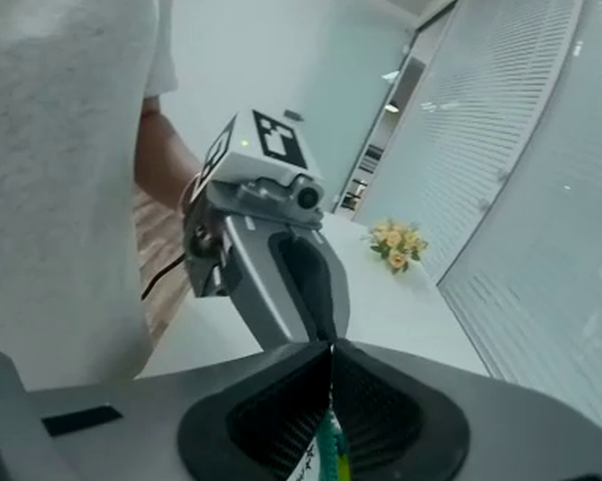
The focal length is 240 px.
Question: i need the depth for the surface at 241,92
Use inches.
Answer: Approximately 82.3 inches.

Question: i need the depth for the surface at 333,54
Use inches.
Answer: Approximately 73.1 inches.

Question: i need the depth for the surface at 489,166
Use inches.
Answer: Approximately 21.8 inches.

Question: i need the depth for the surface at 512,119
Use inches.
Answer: Approximately 18.9 inches.

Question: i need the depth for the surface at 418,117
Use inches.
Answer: Approximately 44.9 inches.

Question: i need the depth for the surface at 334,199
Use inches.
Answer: Approximately 100.8 inches.

